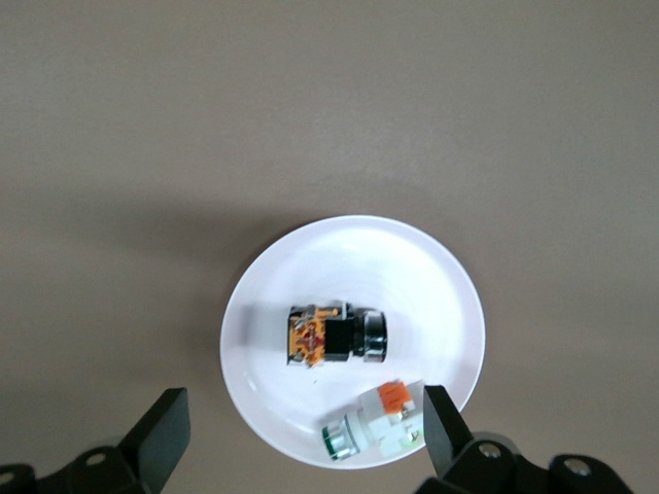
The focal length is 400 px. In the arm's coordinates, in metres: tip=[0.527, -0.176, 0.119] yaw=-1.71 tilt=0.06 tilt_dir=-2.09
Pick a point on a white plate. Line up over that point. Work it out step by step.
White plate: at (367, 261)
Where the gripper would land: (304, 315)
Error right in the picture ≈ 0.044 m
Error up in the picture ≈ 0.033 m
Picture right, in the arm's axes = (cos(yaw), sin(yaw)) = (cos(-1.71), sin(-1.71)) = (-0.139, -0.990)
Picture up, in the arm's axes = (-sin(yaw), cos(yaw)) = (0.990, -0.139)
Move = error right × picture right + error up × picture up = 0.044 × (-0.139, -0.990) + 0.033 × (0.990, -0.139) = (0.027, -0.048) m
Goal = tip + move = (0.527, -0.176) + (0.027, -0.048) = (0.554, -0.224) m
Distance to move = √(0.027² + (-0.048)²) = 0.055 m
Lined up already (within 0.02 m)? 0.055 ≥ 0.02, so no
